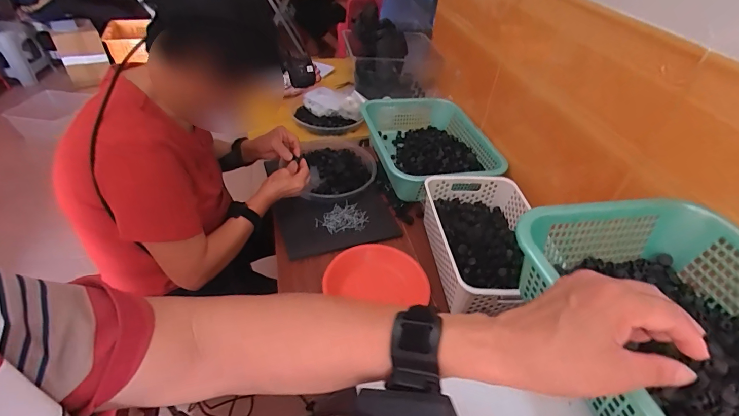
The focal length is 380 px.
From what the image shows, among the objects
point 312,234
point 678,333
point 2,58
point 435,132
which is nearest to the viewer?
point 678,333

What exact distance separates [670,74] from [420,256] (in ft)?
1.717

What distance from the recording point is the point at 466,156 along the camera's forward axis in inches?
40.53

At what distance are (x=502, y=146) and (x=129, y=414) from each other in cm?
101.5

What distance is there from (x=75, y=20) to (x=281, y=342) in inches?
101.94

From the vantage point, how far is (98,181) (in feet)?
2.011

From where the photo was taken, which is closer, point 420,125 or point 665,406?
point 665,406

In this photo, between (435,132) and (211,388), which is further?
(435,132)

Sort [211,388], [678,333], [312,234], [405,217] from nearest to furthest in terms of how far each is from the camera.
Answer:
[678,333], [211,388], [312,234], [405,217]

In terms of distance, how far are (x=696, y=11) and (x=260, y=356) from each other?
89.9 centimetres

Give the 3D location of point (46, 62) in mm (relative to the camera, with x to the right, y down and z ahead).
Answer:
(-1845, -832, 2188)

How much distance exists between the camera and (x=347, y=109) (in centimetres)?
115.7

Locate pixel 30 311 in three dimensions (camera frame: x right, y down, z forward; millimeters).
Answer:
(-199, 61, 225)

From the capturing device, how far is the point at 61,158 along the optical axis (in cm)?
63.2

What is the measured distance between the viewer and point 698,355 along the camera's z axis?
25.5cm

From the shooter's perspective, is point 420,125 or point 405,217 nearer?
point 405,217

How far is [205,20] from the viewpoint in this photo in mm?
603

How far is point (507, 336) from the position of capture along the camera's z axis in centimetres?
26.6

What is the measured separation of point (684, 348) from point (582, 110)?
0.679 m

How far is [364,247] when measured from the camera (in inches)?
30.76

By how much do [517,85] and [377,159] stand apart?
42.8cm

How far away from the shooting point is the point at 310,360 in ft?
0.954

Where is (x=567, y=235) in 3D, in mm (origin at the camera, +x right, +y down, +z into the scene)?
(247, 34, 478)
